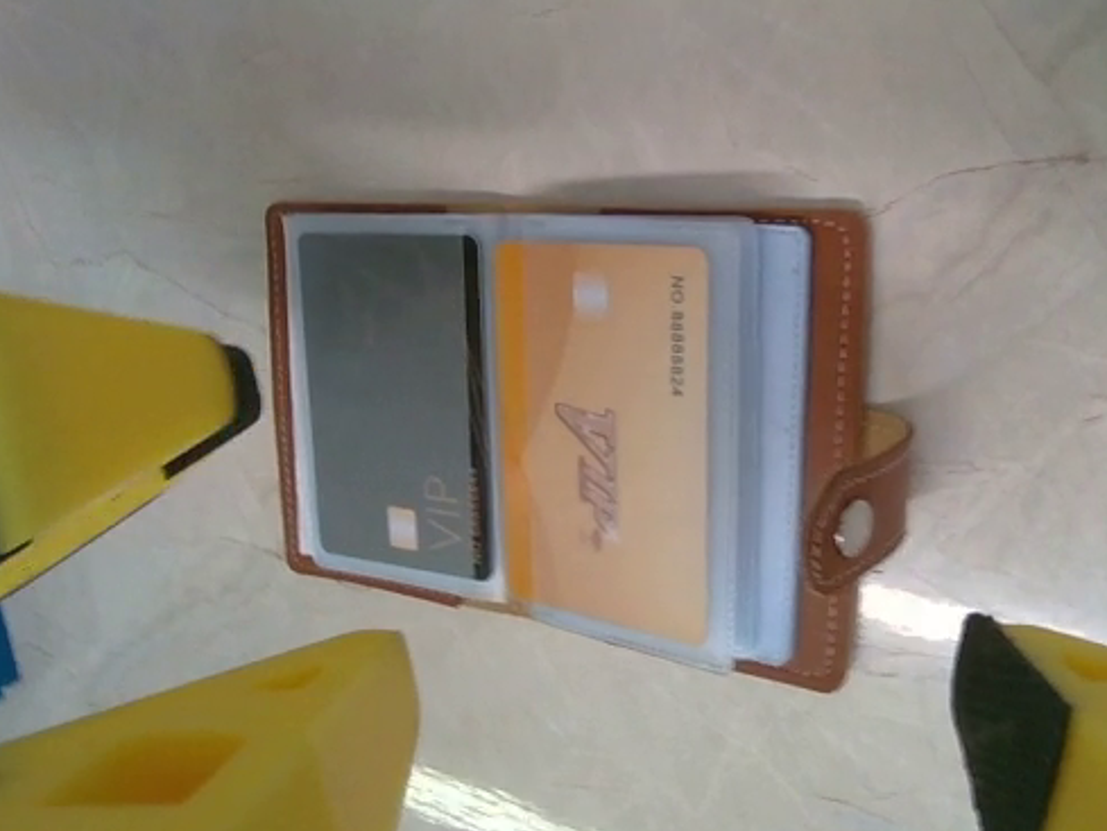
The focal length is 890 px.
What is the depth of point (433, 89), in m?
0.214
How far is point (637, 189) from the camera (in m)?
0.198
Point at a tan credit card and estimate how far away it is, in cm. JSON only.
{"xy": [603, 324], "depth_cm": 19.0}
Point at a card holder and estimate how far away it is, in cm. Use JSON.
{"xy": [854, 483], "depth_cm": 16.9}
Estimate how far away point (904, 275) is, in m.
0.178
